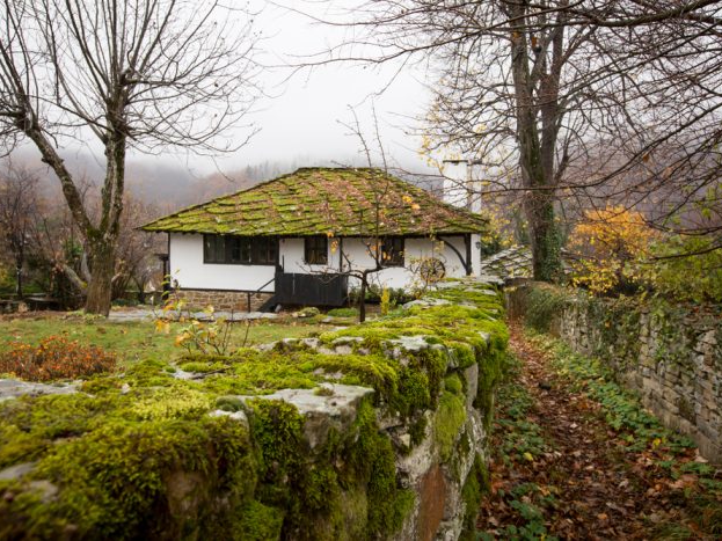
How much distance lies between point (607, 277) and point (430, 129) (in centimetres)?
624

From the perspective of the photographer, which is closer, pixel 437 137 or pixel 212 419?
pixel 212 419

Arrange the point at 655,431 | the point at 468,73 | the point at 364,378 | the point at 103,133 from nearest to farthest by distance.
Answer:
the point at 364,378 → the point at 468,73 → the point at 655,431 → the point at 103,133

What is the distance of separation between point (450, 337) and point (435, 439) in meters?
0.87

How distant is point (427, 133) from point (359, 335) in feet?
11.1

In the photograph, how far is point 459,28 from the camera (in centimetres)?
323

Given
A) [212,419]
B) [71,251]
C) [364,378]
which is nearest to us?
[212,419]

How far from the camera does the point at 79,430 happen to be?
0.97 m

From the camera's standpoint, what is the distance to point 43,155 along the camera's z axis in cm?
1020

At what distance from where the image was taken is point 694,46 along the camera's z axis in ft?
10.1

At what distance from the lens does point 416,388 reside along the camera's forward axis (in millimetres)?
2048

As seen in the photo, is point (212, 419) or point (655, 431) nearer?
point (212, 419)

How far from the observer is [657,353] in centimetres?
626

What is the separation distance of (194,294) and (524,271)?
13.2 m

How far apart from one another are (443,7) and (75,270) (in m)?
23.0

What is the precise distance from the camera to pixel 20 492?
0.72 meters

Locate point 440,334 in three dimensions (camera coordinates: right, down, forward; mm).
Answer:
(548, 437, 2968)

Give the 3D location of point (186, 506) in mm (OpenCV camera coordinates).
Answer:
(-355, 480, 881)

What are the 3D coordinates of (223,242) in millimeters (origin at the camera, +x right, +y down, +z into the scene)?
(-5367, -1081, 16897)

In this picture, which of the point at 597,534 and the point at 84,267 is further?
the point at 84,267

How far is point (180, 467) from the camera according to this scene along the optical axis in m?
0.89

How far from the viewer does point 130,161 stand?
70.7 meters

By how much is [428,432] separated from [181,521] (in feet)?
4.76
